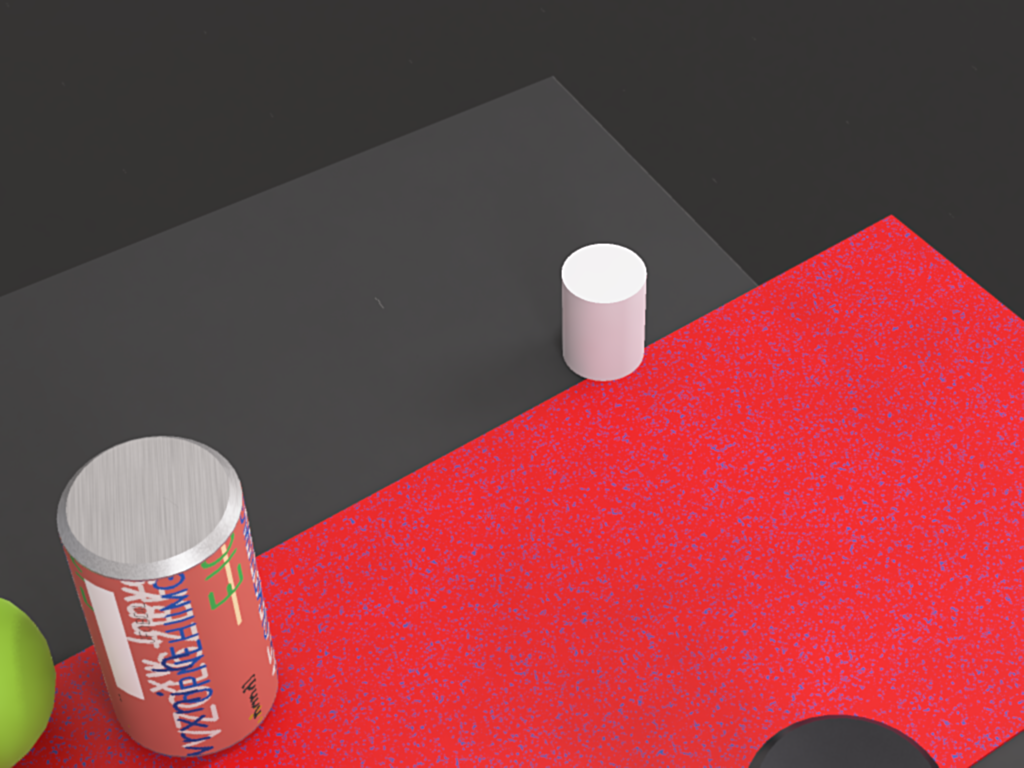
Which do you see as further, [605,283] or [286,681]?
[605,283]

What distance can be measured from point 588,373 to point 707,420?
59mm

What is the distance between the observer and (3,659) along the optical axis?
0.736 m

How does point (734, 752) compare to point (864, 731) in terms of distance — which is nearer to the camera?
point (864, 731)

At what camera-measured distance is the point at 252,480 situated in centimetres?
87.3

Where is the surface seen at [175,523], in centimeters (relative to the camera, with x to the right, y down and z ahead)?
(-11.8, 4.9, 69.9)

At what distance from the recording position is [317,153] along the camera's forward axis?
2457 mm

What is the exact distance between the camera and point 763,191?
7.834ft

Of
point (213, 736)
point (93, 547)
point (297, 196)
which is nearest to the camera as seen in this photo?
point (93, 547)

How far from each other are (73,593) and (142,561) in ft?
0.520

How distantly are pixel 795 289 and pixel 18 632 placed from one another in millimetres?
398

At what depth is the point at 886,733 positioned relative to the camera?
0.634m

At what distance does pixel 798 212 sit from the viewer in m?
2.361

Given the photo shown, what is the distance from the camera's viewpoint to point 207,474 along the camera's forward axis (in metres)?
0.714

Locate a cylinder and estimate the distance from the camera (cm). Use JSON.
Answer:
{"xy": [603, 311], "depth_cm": 87.2}

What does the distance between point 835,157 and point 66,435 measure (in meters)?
1.670

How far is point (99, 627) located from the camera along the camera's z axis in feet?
2.368

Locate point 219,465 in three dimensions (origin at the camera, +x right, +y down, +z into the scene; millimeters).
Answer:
(-105, 29, 717)
